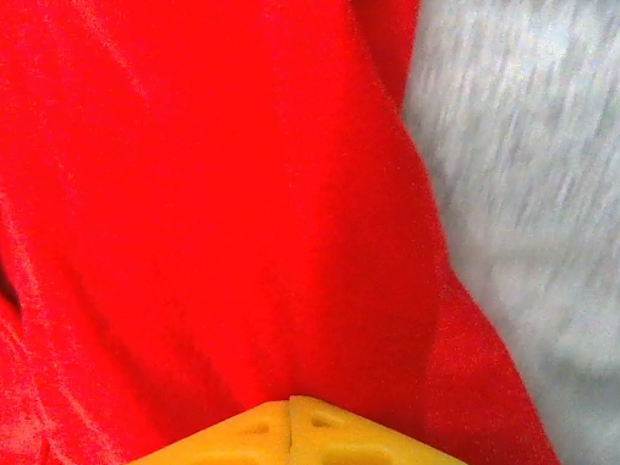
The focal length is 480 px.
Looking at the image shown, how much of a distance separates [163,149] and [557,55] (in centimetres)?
6.9

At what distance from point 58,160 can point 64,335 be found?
0.130ft

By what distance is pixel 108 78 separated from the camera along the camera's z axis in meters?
0.098

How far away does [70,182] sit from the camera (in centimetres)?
10.4

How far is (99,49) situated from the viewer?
0.320ft

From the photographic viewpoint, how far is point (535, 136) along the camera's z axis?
7.3 cm

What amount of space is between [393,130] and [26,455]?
126 mm

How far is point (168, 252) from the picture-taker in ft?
0.314

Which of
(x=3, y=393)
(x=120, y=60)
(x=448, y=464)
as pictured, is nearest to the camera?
(x=448, y=464)

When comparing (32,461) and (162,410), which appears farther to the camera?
(32,461)

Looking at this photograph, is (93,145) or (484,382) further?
(93,145)

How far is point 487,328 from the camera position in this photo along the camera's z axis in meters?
0.078

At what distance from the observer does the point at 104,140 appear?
0.327ft

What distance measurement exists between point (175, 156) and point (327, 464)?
61mm

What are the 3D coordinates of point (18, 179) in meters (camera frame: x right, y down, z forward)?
(-0.068, -0.013, 0.108)

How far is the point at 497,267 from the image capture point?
77 millimetres

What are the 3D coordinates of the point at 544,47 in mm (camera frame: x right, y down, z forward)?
(34, -27, 72)

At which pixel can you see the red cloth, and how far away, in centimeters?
[197,132], 8.9 centimeters
